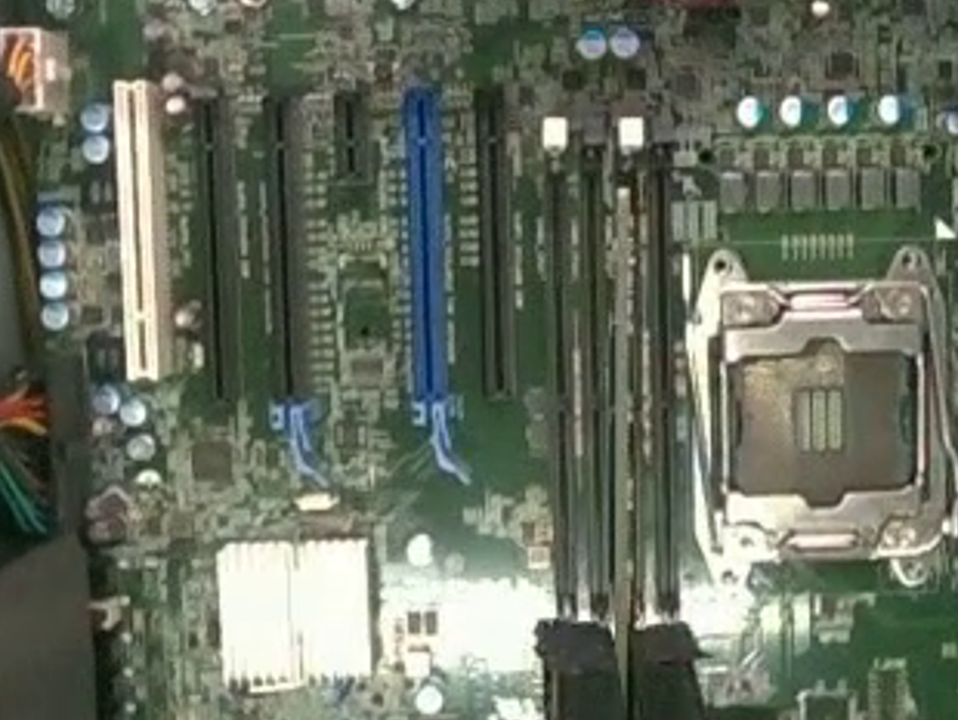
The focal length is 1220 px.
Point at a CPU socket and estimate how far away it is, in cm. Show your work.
Position in the image: (814, 375)
Edges: (816, 282), (827, 556)
Size in the image = √((827 − 816)² + (556 − 282)²) = 274 px
Real size ≈ 8.3 cm
Distance from the camera = focal length × real size ÷ size in the image = 1220 × 8.3 ÷ 274 = 37.0 cm
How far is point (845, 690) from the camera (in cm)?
37.6
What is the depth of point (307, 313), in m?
0.366
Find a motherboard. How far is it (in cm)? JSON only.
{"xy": [505, 288], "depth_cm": 36.2}
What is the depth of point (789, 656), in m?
0.375
